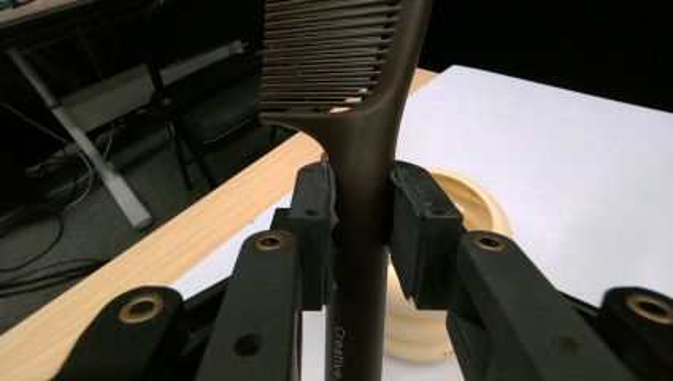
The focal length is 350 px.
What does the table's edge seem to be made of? It seems to be made of light-coloured wood.
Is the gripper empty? No, it is holding a comb.
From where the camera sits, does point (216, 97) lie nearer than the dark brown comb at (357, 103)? No.
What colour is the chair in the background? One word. Black
